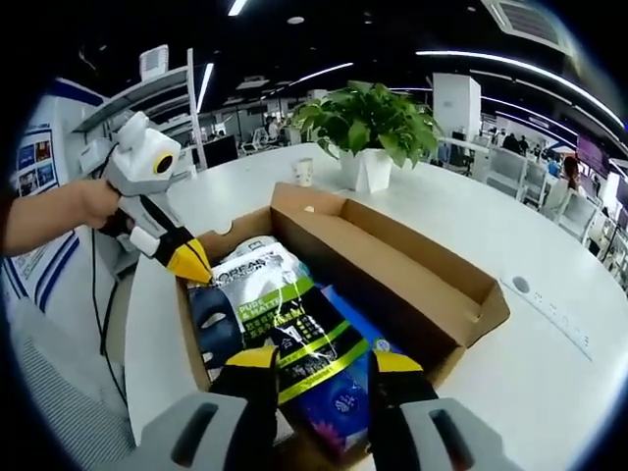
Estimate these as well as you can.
Do you think point [396, 259] or point [222, 138] is closer to the camera? Answer: Point [396, 259].
Do you think point [403, 126] or point [152, 336] is closer to the camera? Answer: Point [152, 336].
Do you think point [431, 184] or point [217, 293] is closer to the camera? Answer: Point [217, 293].
What's the depth of point [362, 150] in this frame in inches? Answer: 17.7 inches.
How much distance lies between point [362, 150] and point [431, 184], point to point in inches? Answer: 12.1 inches.
How distant is point [152, 336] from point [222, 138] in inches? Answer: 100.5 inches.
Could you tell me how far apart point [217, 293] and point [403, 126] really are in inches? Answer: 20.0 inches.
